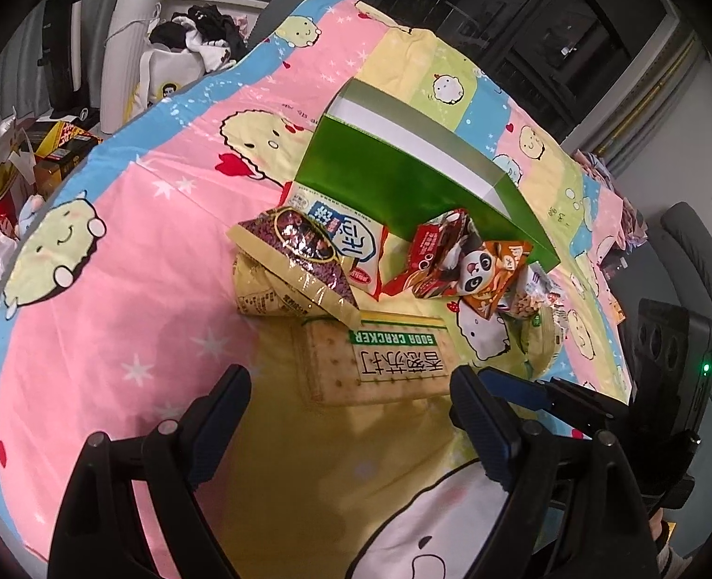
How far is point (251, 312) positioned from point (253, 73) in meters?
0.380

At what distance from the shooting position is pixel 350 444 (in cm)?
12.5

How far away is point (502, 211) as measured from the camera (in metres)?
0.362

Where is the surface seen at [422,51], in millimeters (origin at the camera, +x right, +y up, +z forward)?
(141, 503, 436)

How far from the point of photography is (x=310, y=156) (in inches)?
7.61

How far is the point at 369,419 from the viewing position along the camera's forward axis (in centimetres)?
13.9

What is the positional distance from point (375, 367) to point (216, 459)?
0.298 feet

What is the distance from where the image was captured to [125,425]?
79 mm

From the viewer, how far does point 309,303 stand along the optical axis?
127 mm

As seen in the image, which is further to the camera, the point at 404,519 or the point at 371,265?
the point at 371,265

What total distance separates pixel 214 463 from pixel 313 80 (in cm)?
53.3

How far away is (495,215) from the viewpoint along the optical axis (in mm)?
215

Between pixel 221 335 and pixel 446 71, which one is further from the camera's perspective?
pixel 446 71

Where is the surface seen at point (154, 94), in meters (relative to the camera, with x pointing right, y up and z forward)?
(-0.366, 0.357, 0.330)

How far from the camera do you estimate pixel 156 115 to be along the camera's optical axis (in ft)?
0.571

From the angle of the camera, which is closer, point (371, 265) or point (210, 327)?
point (210, 327)

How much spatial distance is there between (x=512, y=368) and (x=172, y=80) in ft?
2.136
